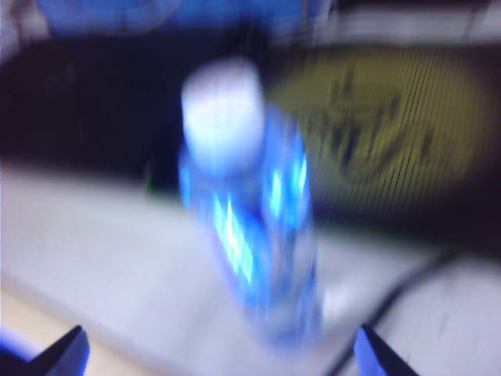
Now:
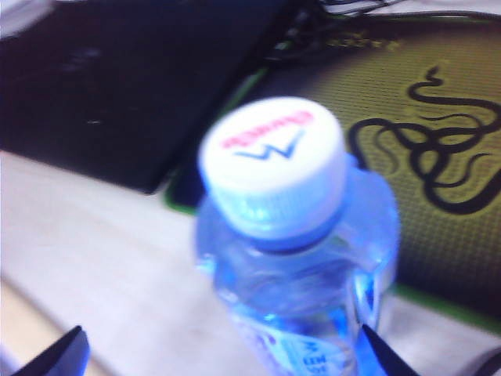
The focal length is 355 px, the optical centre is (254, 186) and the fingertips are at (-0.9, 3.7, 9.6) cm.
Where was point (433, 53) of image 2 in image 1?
[348, 66]
